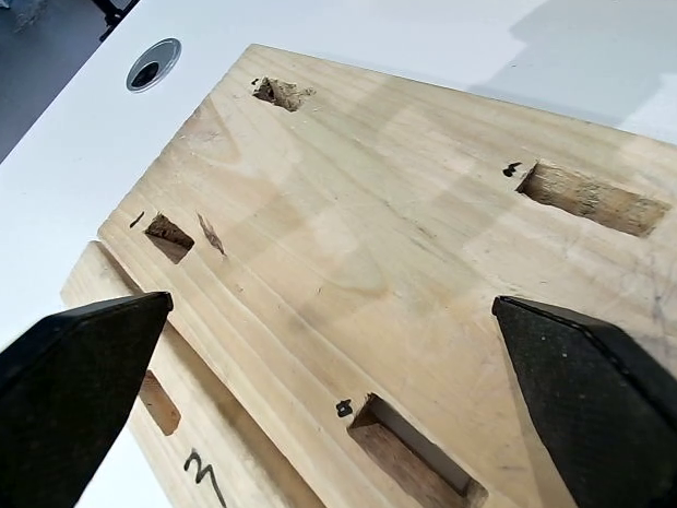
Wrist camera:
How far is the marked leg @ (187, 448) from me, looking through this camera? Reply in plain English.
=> Relative to the camera, the marked leg @ (187, 448) sits at a depth of 0.117 metres.
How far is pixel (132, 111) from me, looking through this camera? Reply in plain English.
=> Relative to the camera, pixel (132, 111) sits at a depth of 0.319 metres.
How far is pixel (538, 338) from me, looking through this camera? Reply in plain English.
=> Relative to the camera, pixel (538, 338) sits at a depth of 0.074 metres.
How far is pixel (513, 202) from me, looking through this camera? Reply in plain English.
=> Relative to the camera, pixel (513, 202) sits at a depth of 0.114 metres.
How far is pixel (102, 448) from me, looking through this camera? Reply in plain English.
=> Relative to the camera, pixel (102, 448) sits at a depth of 0.068 metres.
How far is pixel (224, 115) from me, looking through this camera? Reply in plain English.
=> Relative to the camera, pixel (224, 115) sits at a depth of 0.194 metres.
